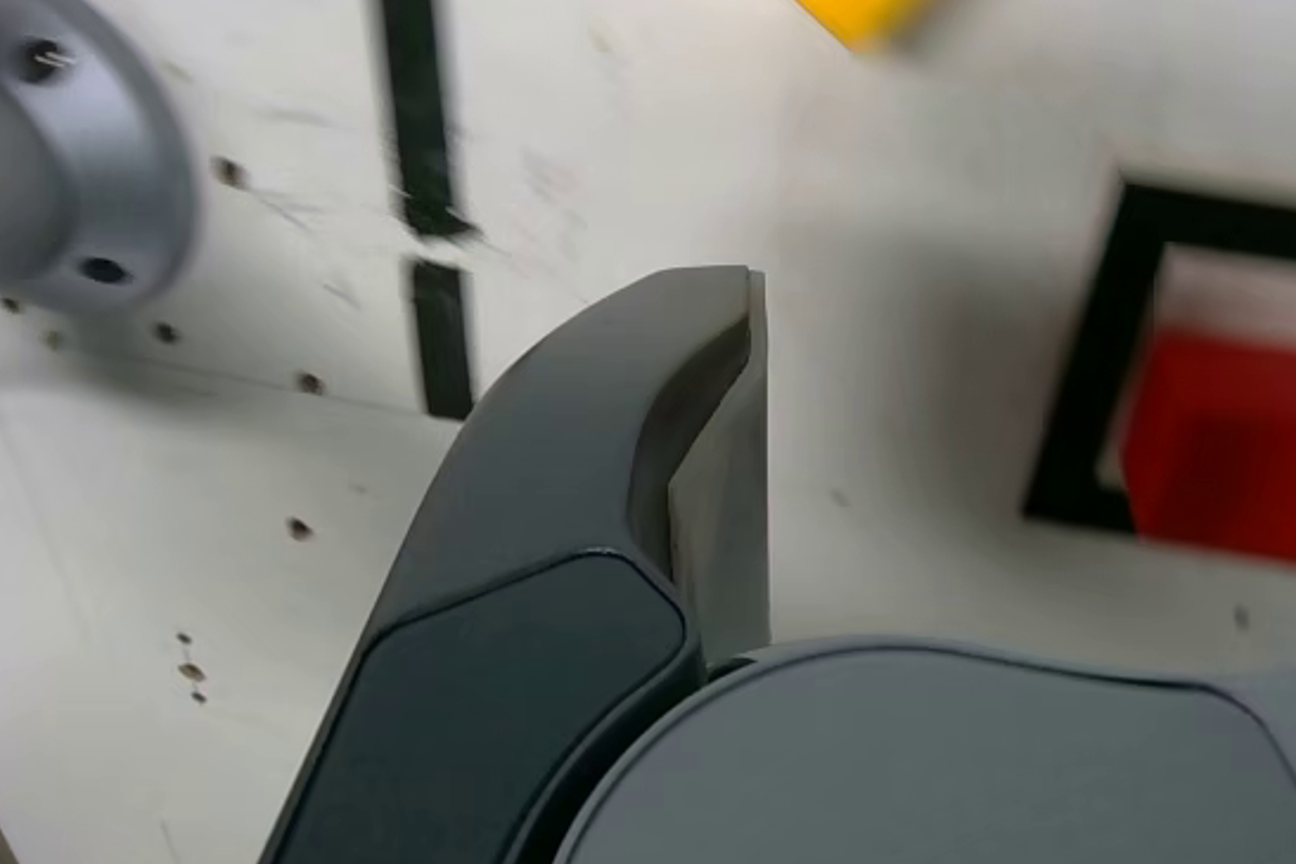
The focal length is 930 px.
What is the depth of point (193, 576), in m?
0.36
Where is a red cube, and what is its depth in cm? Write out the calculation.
Position in the image: (1247, 446)
Opposite edges: (1230, 551), (1263, 345)
Span in pixels = √((1263 - 1230)² + (551 - 345)²) = 209 px
True span ≈ 5.0 cm
Distance from the camera = focal length · true span / span in pixels = 930 · 5.0 / 209 = 22.2 cm
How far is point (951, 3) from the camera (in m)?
0.21
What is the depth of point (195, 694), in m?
0.40
